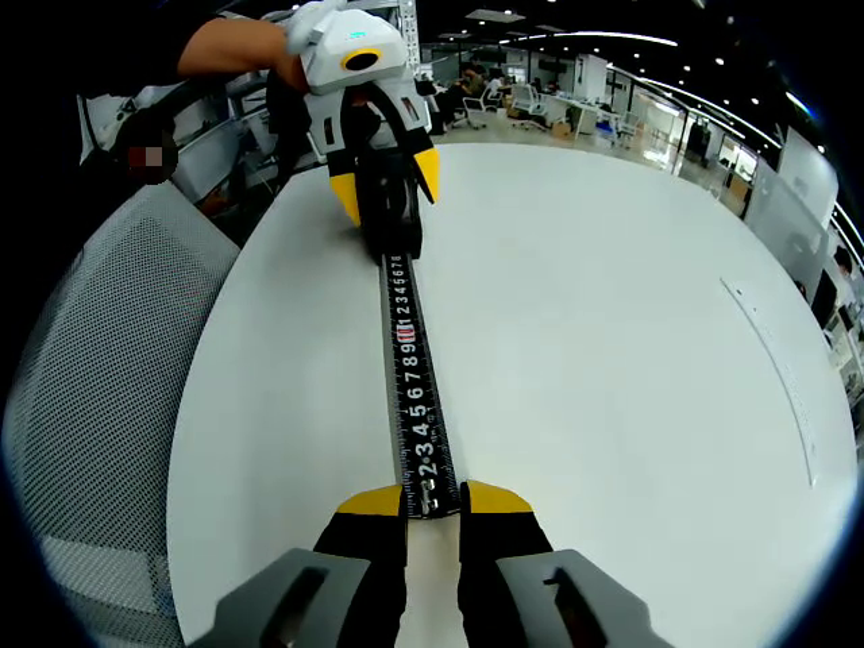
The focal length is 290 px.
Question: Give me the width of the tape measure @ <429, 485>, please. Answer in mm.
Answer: Looks like 23 mm.

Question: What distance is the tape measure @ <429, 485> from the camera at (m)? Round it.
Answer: 0.11 m.

